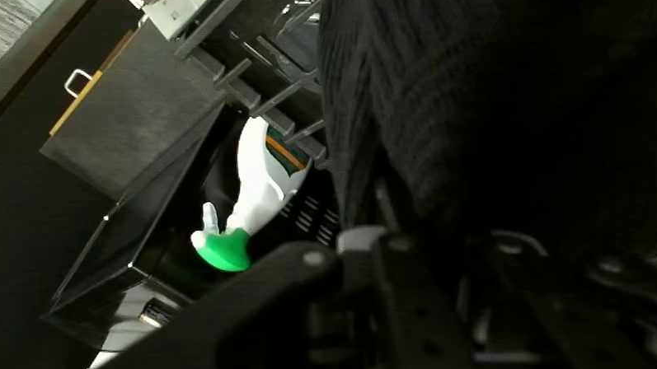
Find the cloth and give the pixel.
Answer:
(527,46)

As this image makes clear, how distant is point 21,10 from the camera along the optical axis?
180.6 centimetres

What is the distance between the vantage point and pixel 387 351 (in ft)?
0.30

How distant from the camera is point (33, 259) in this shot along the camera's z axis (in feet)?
3.77

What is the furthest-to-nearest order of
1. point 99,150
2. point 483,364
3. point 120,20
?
point 120,20
point 99,150
point 483,364

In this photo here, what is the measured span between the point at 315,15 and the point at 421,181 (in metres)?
0.51

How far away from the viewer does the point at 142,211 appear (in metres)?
0.95

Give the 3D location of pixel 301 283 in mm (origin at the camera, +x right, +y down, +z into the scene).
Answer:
(-5, 18, 112)

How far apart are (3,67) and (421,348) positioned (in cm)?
134.5

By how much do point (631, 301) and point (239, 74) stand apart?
640 millimetres

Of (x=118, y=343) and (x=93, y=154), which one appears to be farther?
(x=93, y=154)

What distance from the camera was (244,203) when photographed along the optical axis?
78.4cm

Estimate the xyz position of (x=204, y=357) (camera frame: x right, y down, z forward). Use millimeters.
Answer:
(-19, 26, 92)

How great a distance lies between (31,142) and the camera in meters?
1.19

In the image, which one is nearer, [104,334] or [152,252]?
[152,252]

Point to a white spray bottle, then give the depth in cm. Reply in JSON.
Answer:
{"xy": [259, 180], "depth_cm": 79.9}

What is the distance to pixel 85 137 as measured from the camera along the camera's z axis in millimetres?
1168

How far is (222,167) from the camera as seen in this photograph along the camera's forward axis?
87.0cm

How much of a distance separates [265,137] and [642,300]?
72.3 cm
